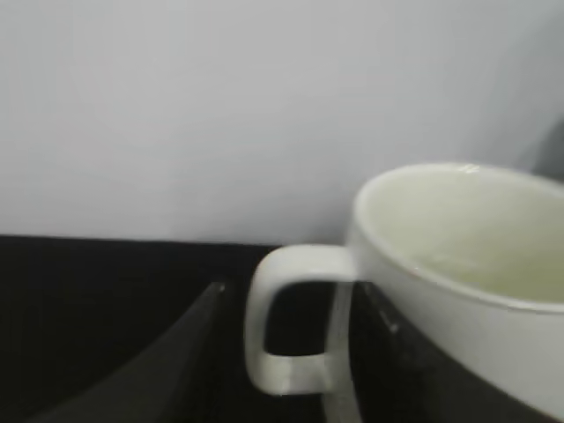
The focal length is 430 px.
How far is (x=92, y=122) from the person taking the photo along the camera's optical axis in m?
0.283

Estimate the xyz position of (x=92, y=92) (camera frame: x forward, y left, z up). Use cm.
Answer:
(27.4, 11.9, 6.6)

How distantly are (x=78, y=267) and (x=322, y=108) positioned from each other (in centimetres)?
19.3

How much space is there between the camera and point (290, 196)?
0.315 metres

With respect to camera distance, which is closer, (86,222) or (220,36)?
(220,36)

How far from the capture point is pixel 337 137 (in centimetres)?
29.5

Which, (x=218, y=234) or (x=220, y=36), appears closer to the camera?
(x=220, y=36)

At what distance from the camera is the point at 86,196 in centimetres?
30.6

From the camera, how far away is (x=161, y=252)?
310 millimetres

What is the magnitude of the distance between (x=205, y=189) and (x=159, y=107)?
65 millimetres

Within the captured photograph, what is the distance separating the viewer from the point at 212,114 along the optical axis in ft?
0.935

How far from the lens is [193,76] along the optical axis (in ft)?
0.900

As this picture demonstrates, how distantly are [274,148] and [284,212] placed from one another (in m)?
0.052

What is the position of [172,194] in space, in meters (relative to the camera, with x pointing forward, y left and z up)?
(0.309, 0.078, 0.002)

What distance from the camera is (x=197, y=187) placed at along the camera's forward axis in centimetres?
30.7

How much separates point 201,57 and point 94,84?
0.225 ft

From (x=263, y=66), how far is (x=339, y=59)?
0.158 feet

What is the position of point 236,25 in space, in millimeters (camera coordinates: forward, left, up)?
(262, 27, 103)

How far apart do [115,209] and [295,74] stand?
6.26 inches

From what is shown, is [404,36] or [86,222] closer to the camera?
[404,36]

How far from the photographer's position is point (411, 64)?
27.5 centimetres
